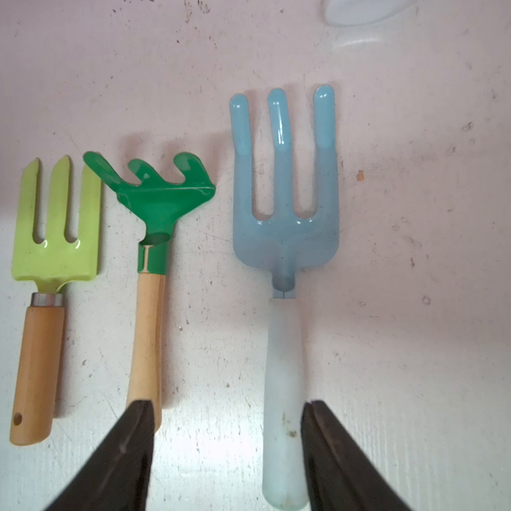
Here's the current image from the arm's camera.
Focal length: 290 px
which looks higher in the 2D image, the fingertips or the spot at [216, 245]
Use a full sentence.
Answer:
In the 2D image, the spot at [216, 245] appears higher than the fingertips.
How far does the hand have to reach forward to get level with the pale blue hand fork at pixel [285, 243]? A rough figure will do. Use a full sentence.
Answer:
The pale blue hand fork at pixel [285, 243] lies ahead of the gripper tips, along the gripper axis, by 0.09 m.
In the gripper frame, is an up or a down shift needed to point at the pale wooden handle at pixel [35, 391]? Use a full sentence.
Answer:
In the end effector's frame, the vertical direction toward the pale wooden handle at pixel [35, 391] is down.
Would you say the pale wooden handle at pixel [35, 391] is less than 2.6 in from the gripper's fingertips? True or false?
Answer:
false
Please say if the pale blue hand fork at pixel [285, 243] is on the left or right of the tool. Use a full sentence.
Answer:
Horizontally, the pale blue hand fork at pixel [285, 243] is offset from the gripper to the right.
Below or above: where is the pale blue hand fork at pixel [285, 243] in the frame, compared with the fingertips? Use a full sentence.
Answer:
In the frame, the pale blue hand fork at pixel [285, 243] is above the fingertips.
